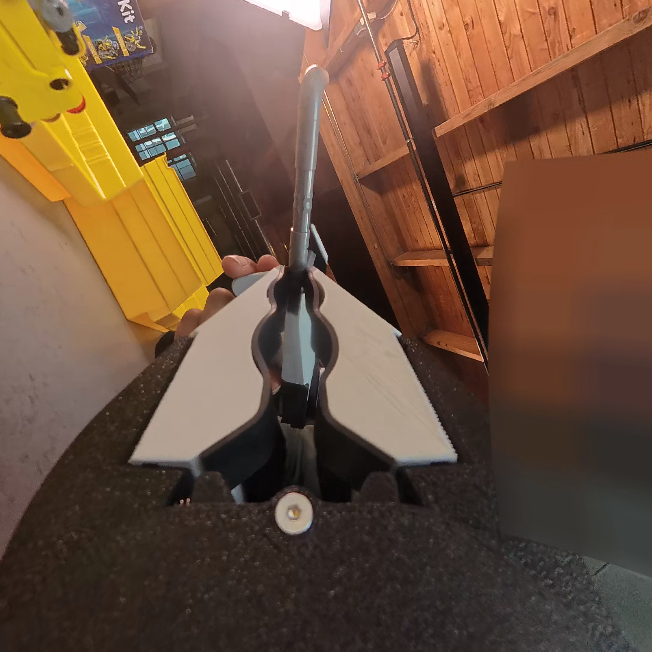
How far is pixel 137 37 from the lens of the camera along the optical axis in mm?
500

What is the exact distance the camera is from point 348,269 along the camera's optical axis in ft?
15.05

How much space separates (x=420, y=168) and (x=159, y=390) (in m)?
3.46

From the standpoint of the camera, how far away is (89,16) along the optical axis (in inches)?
17.35

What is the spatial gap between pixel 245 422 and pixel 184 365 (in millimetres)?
26

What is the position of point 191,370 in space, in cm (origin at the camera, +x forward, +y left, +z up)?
(8.2, 3.5, -1.1)

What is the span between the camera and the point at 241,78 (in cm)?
413.6

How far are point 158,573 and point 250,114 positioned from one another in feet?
17.66

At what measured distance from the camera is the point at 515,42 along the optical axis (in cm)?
224.5

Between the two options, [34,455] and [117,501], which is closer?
[117,501]

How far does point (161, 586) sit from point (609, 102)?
3019 mm

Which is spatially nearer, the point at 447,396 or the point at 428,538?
the point at 428,538

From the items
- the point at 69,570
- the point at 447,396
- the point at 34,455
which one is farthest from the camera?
the point at 34,455

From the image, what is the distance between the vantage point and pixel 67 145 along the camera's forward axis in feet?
1.16

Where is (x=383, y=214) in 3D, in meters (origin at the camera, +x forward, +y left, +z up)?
(4.399, -0.754, 1.515)

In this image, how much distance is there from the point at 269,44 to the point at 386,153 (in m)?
1.94

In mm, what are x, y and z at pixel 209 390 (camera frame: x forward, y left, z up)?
(78, 28, -15)

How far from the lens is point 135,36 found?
496 mm

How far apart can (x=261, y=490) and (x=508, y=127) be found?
3229mm

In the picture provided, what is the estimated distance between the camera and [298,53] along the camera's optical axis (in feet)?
11.84

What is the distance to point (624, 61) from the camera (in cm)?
191.0

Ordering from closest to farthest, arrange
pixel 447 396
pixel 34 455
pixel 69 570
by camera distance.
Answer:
pixel 69 570 < pixel 447 396 < pixel 34 455
